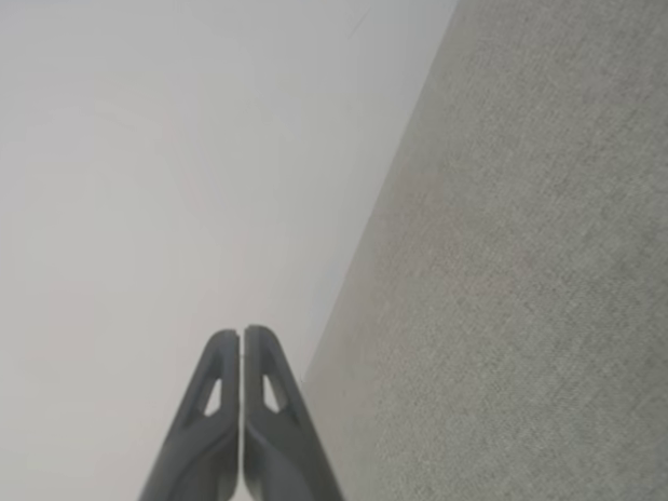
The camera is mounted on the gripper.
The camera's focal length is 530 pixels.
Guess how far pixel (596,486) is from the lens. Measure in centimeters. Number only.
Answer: 18.3
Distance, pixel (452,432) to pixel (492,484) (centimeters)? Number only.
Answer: 3.2
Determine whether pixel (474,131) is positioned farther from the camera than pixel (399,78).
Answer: nope
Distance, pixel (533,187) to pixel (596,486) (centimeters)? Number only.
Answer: 11.3
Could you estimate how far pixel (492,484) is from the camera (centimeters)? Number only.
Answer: 22.6
